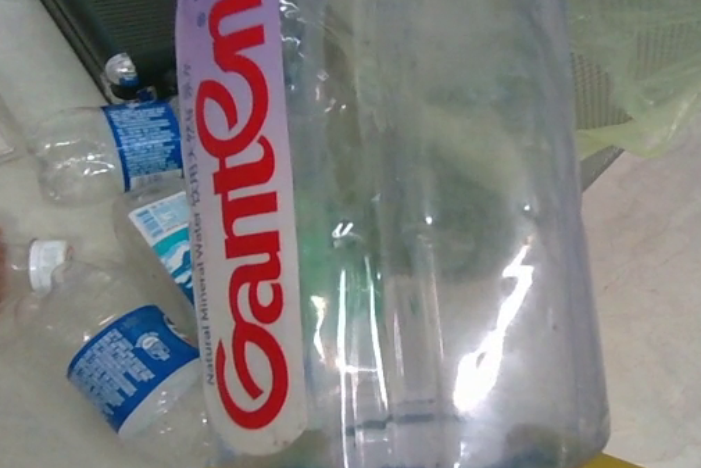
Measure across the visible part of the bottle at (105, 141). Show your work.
Actual size ~ 5.9 cm
Edges: (102, 107), (110, 199)
Apparent size = sqrt((110 - 102)**2 + (199 - 107)**2) = 92 px
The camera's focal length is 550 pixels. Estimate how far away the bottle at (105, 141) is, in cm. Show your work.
Depth = focal length * actual size / apparent size = 550 * 5.9 / 92 = 35.3 cm
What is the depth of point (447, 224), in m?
0.060
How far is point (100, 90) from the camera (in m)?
0.405
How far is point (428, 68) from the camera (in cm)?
6.2
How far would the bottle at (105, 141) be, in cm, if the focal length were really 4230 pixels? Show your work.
Depth = focal length * actual size / apparent size = 4230 * 5.9 / 92 = 271.3 cm
